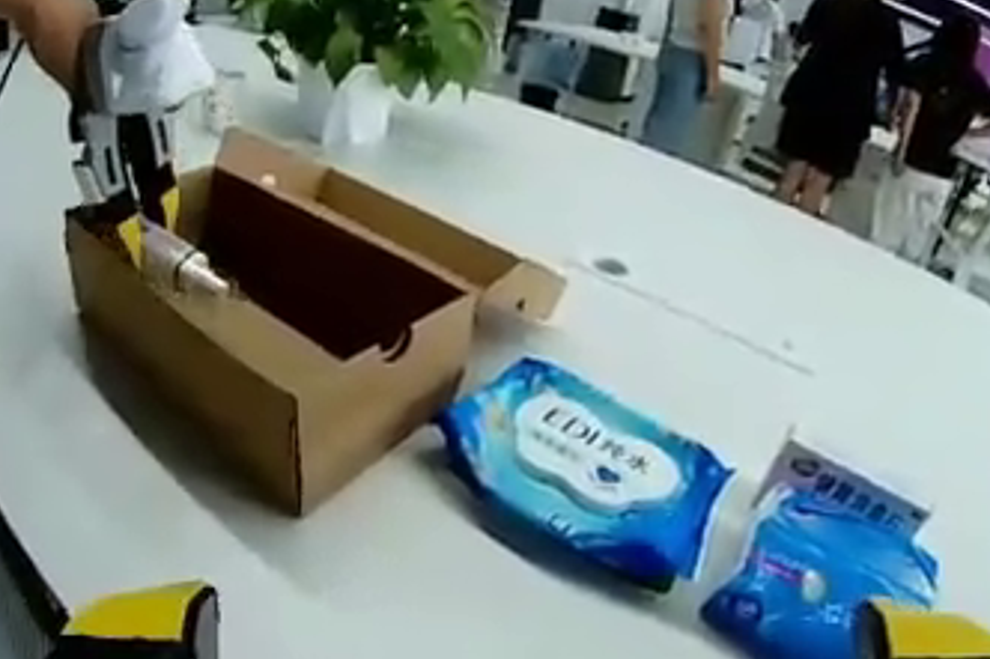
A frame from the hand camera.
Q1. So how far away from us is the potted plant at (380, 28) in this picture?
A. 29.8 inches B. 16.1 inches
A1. A.

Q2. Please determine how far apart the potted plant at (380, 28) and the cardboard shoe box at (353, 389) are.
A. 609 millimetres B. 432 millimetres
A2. A.

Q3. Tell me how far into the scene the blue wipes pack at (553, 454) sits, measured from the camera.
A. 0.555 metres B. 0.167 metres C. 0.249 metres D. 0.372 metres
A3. D.

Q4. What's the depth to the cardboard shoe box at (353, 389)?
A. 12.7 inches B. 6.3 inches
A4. A.

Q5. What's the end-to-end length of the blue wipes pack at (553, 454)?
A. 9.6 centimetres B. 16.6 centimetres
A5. B.

